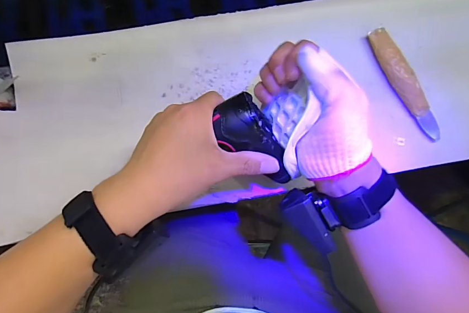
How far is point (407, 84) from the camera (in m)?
0.413
